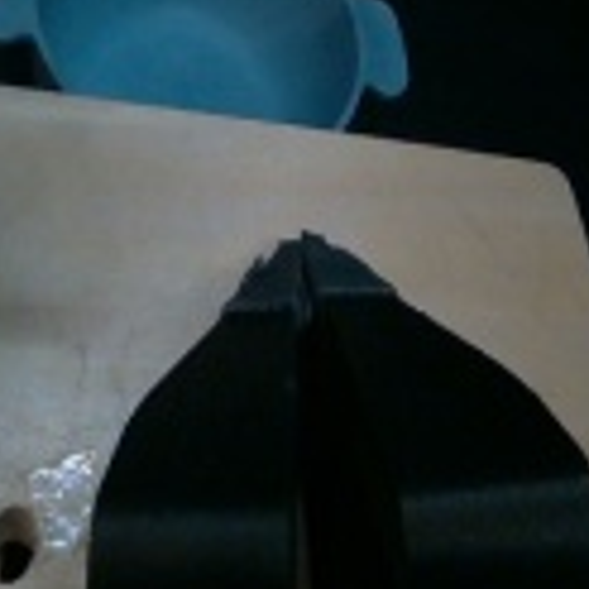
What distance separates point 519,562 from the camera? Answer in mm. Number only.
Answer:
74
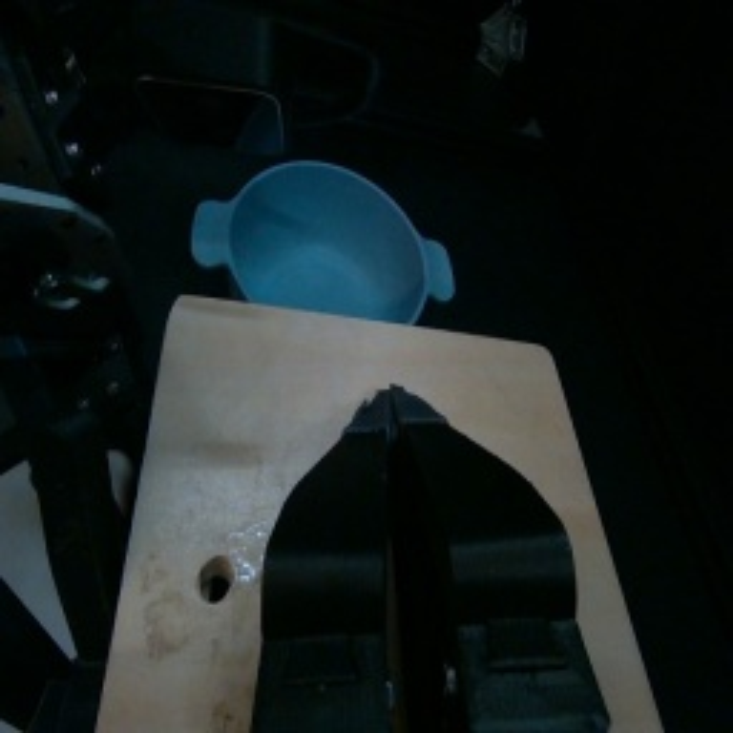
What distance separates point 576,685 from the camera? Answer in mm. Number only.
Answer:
66
